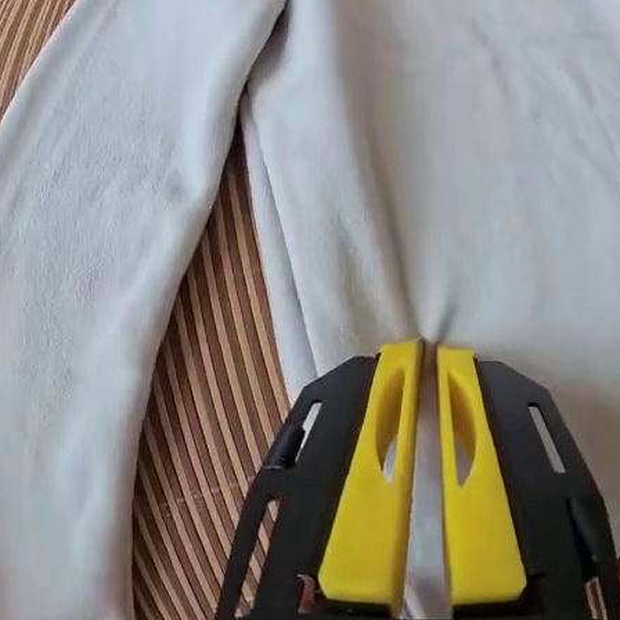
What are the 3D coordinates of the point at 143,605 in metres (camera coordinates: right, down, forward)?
(-0.081, 0.118, 0.134)

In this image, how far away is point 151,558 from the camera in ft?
0.452

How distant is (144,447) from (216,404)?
0.036 metres

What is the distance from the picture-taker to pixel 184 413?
148 mm

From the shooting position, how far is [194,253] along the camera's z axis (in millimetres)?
160

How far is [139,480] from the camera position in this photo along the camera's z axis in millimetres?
146

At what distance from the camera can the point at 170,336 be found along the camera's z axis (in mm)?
154

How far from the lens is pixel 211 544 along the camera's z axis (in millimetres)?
138

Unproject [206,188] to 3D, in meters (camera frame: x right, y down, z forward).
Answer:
(-0.043, -0.048, 0.155)

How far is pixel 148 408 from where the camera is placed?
15.0cm

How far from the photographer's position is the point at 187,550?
5.44 inches

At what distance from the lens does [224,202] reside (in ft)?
0.536

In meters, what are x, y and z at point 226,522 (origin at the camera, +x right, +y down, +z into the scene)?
(-0.037, 0.079, 0.139)
